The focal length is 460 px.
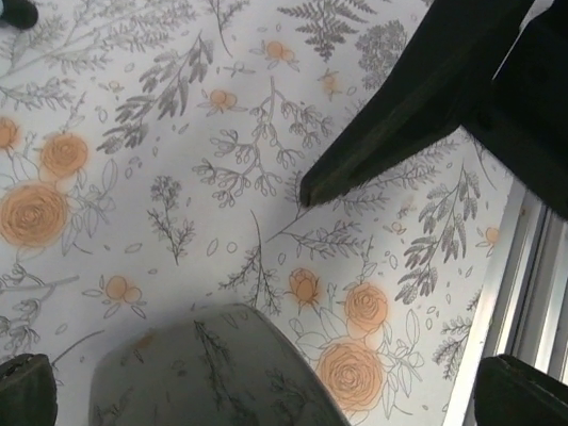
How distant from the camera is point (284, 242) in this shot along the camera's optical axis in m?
0.281

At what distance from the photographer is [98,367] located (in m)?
0.237

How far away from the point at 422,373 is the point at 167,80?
24.2 centimetres

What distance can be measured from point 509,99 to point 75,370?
234mm

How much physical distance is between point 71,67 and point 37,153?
6.4 centimetres

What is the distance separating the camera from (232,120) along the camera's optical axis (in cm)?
30.1

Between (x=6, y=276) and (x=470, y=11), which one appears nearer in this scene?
(x=470, y=11)

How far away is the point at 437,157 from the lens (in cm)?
32.4

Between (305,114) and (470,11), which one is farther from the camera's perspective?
(305,114)

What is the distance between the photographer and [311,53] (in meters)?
0.330

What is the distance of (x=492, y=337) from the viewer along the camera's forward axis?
0.952 feet

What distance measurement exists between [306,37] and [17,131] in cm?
20.4

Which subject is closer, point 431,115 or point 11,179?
point 431,115

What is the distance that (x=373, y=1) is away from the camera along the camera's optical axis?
1.173 ft

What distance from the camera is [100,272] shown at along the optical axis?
0.253 metres

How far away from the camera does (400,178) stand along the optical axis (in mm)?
312

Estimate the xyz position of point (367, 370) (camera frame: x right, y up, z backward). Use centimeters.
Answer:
(4.7, -9.0, -26.7)

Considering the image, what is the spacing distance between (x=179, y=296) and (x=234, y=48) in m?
0.174

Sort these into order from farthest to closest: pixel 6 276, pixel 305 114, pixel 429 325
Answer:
1. pixel 305 114
2. pixel 429 325
3. pixel 6 276

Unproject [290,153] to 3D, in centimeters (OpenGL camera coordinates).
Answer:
(0.4, 3.8, -30.1)

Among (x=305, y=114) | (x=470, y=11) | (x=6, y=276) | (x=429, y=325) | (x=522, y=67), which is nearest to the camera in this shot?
(x=470, y=11)

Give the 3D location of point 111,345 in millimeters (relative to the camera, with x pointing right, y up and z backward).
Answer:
(-93, -71, -243)

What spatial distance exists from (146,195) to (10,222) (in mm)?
77
